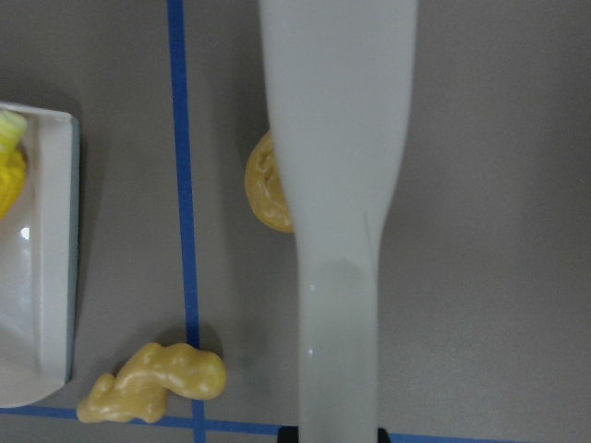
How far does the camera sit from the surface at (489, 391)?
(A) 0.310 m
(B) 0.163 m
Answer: (A) 0.310 m
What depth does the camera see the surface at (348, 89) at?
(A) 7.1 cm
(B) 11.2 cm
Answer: (B) 11.2 cm
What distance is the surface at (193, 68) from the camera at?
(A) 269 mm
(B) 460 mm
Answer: (A) 269 mm
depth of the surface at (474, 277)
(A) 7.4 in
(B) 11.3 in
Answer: (B) 11.3 in
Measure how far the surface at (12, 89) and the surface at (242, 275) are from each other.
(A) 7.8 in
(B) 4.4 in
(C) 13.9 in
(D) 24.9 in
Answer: (A) 7.8 in
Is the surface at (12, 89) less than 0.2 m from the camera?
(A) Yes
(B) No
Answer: (B) No
